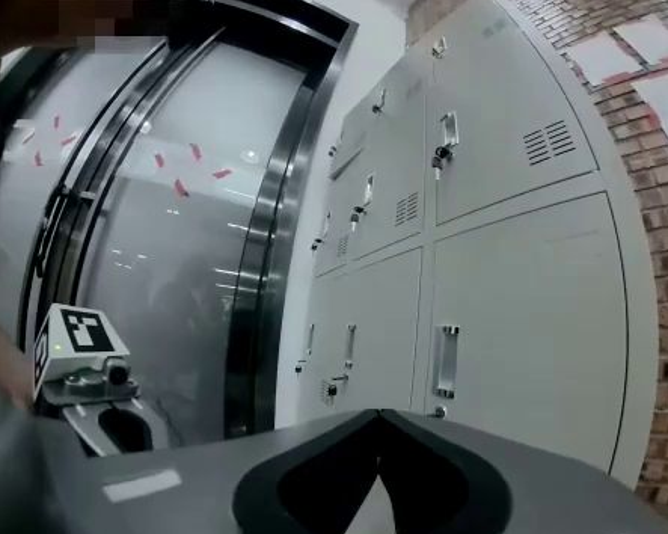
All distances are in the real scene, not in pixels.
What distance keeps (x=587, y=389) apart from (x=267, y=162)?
1.342 metres

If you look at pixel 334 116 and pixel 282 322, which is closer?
pixel 282 322

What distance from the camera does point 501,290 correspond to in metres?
0.251

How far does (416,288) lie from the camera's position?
1.311 ft

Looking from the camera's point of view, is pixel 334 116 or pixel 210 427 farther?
pixel 334 116

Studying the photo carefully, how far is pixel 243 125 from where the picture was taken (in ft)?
3.812

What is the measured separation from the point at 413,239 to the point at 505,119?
0.947 feet

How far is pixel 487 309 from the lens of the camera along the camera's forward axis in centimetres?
26.1

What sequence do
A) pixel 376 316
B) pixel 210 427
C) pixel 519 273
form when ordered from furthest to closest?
1. pixel 210 427
2. pixel 376 316
3. pixel 519 273

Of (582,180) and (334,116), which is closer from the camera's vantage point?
(582,180)

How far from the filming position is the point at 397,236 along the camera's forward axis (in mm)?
502

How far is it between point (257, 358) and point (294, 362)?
5.99 inches

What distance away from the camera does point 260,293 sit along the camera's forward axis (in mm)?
926

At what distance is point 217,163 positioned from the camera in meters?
1.071

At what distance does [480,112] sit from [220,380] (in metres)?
1.159

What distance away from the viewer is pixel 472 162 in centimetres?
35.5

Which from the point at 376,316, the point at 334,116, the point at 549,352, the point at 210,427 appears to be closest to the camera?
the point at 549,352

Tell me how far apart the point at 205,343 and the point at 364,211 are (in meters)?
0.779

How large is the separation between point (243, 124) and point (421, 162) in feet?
3.592

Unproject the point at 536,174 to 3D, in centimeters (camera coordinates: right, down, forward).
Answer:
(27.6, -14.8, 24.2)

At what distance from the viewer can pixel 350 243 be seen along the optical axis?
0.703 metres

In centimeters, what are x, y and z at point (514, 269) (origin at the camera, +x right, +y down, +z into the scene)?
(23.4, -0.5, 24.1)

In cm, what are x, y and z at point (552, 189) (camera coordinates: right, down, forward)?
(28.0, -11.9, 21.6)
